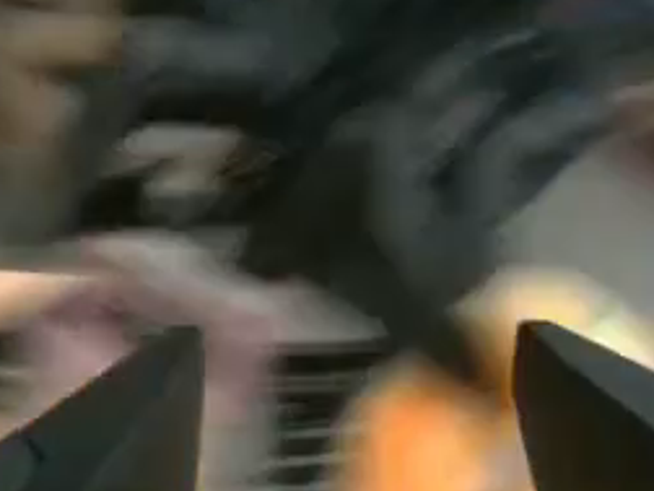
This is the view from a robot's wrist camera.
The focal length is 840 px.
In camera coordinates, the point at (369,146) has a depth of 22.4cm.
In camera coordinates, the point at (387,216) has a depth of 22.1cm.
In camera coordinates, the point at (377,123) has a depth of 22.9cm.
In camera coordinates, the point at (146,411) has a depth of 7.8cm.
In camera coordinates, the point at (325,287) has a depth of 23.7cm.
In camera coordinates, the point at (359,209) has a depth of 22.4cm.
